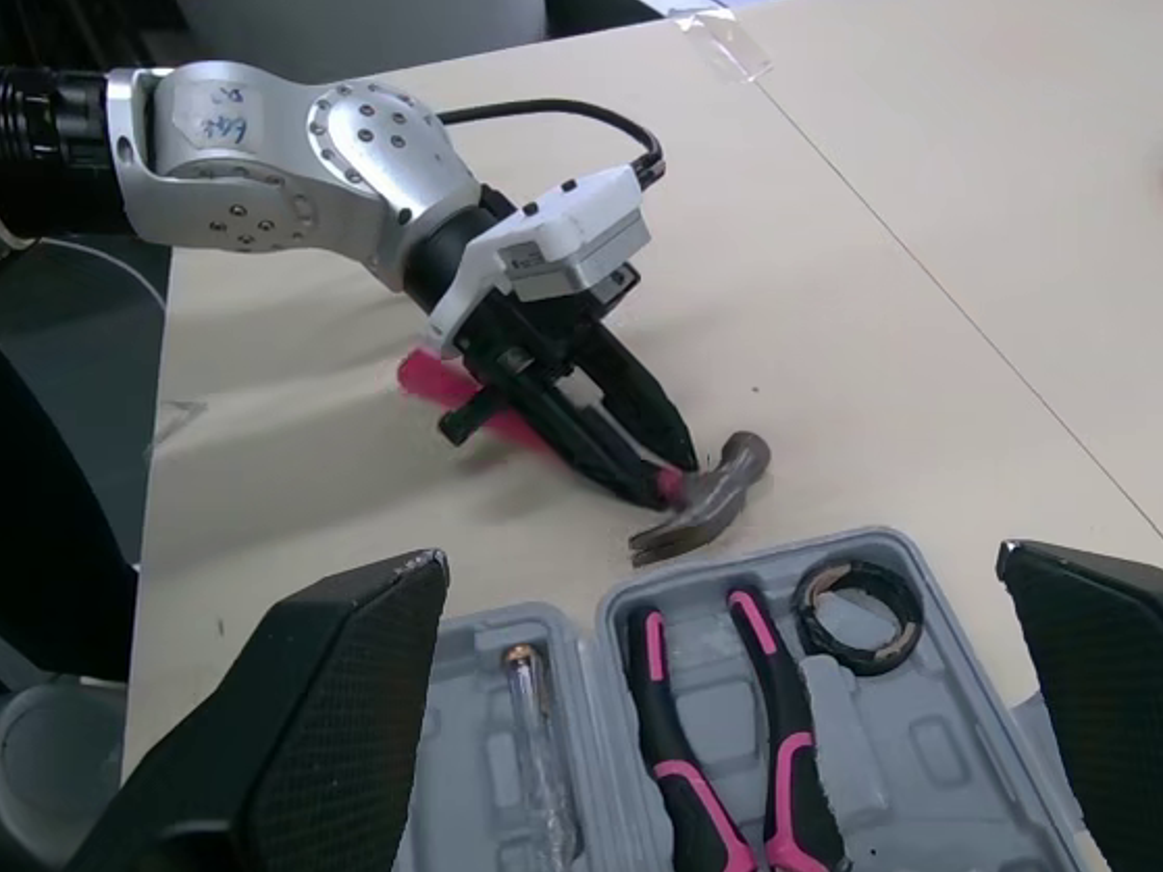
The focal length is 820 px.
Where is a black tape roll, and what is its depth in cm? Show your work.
Location: (883, 585)
Edge pixels: (797, 585), (915, 642)
Apparent size = √((915 - 797)² + (642 - 585)²) = 131 px
Actual size ≈ 4.5 cm
Distance from the camera = focal length × actual size / apparent size = 820 × 4.5 / 131 = 28.2 cm
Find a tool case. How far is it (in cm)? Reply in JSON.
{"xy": [958, 814], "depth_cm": 24.9}
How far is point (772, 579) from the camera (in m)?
0.304
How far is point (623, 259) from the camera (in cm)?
28.7
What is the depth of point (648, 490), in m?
0.331
